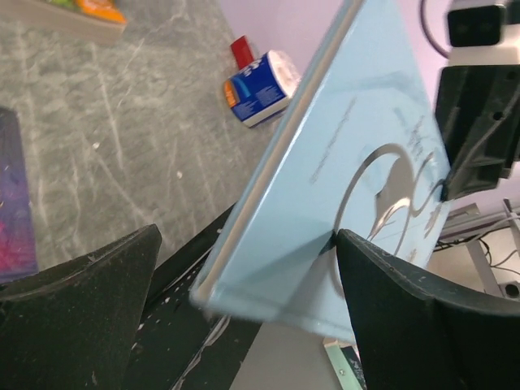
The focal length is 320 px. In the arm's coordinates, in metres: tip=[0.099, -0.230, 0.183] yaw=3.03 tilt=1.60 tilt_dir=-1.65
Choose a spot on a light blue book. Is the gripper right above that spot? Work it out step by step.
Light blue book: at (354, 160)
Where the gripper would land: (246, 234)
Gap right in the image ≈ 0.008 m
Gap up in the image ≈ 0.023 m
Image right, in the arm's axes = (cos(yaw), sin(yaw)) = (cos(3.03), sin(3.03)) = (-0.994, 0.111)
Image up, in the arm's axes = (-sin(yaw), cos(yaw)) = (-0.111, -0.994)
Move = gap right · image right + gap up · image up = 0.008 · (-0.994, 0.111) + 0.023 · (-0.111, -0.994) = (-0.011, -0.022) m
Goal = tip + move = (0.099, -0.230) + (-0.011, -0.022) = (0.088, -0.252) m
Length of the move = √((-0.011)² + (-0.022)²) = 0.025 m
Lined up (within 0.02 m)? 0.025 ≥ 0.02, so no
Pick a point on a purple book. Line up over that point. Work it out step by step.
Purple book: at (19, 263)
Where the gripper would land: (246, 234)
Gap right in the image ≈ -0.042 m
Gap up in the image ≈ 0.015 m (measured in the arm's xy plane; from this camera angle, the point appears below the landing spot)
Image right, in the arm's axes = (cos(yaw), sin(yaw)) = (cos(3.03), sin(3.03)) = (-0.994, 0.111)
Image up, in the arm's axes = (-sin(yaw), cos(yaw)) = (-0.111, -0.994)
Move = gap right · image right + gap up · image up = -0.042 · (-0.994, 0.111) + 0.015 · (-0.111, -0.994) = (0.040, -0.020) m
Goal = tip + move = (0.099, -0.230) + (0.040, -0.020) = (0.139, -0.250) m
Length of the move = √(0.040² + (-0.020)²) = 0.045 m
Lined up already (within 0.02 m)? 0.045 ≥ 0.02, so no
